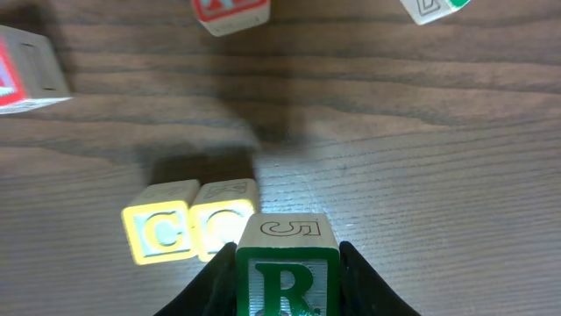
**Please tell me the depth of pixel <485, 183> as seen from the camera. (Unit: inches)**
6.7 inches

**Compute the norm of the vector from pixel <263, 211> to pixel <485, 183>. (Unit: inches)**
5.3 inches

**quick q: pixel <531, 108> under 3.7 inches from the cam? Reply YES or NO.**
NO

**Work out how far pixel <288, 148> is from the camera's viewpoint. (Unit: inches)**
6.2 inches

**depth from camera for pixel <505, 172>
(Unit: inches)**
6.7 inches

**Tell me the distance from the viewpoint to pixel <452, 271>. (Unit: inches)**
7.2 inches

